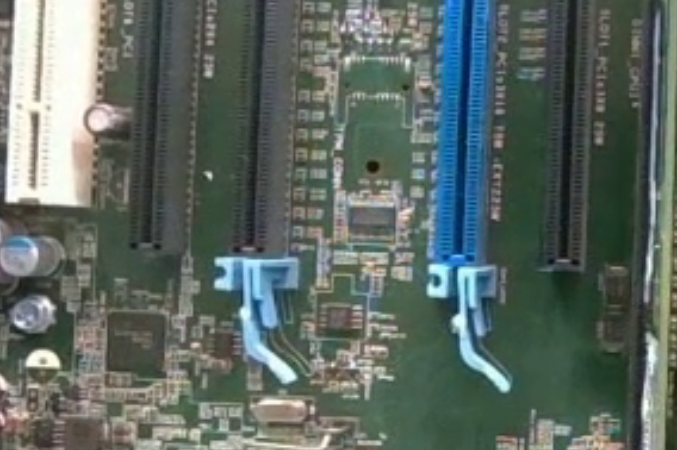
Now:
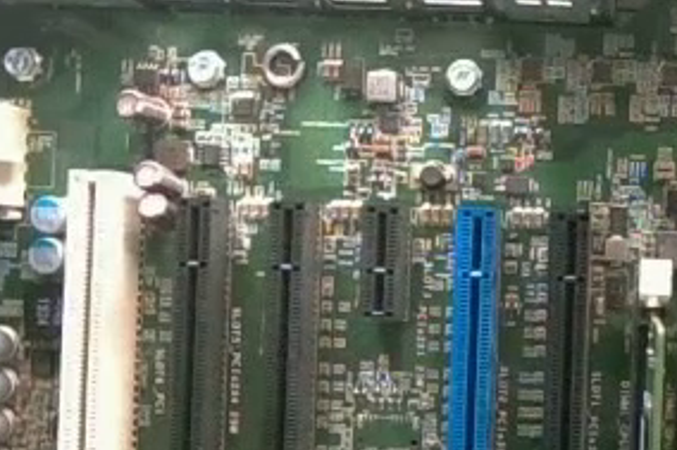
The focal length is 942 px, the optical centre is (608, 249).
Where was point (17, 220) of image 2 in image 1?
out of view
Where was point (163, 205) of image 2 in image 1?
out of view
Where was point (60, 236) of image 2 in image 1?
out of view
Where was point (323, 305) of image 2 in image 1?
out of view
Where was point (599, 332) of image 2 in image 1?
out of view
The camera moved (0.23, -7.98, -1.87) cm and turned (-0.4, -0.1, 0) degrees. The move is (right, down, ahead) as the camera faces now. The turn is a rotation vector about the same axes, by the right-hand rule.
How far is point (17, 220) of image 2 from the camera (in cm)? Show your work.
Same point in image 1: out of view, so can't triangulate
Depth: about 21.4 cm
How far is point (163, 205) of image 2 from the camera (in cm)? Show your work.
Same point in image 1: out of view, so can't triangulate
Depth: about 20.4 cm
